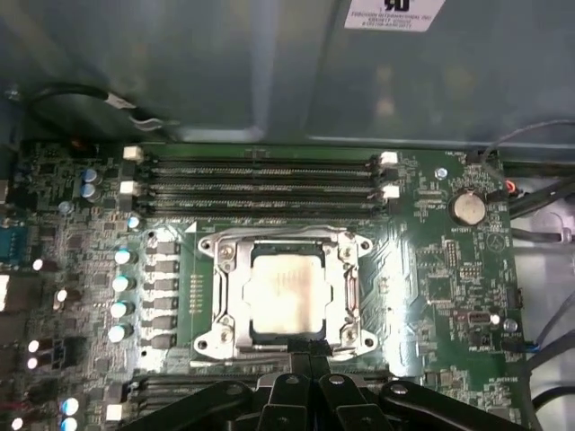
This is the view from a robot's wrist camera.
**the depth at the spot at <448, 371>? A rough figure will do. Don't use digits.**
eight inches

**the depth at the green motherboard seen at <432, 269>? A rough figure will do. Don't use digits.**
nine inches

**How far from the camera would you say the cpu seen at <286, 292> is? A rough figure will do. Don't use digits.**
eight inches

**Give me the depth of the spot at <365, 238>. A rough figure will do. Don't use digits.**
nine inches

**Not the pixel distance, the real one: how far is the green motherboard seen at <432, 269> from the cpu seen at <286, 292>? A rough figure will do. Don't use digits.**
four inches

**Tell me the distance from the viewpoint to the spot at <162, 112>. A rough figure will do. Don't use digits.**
eight inches

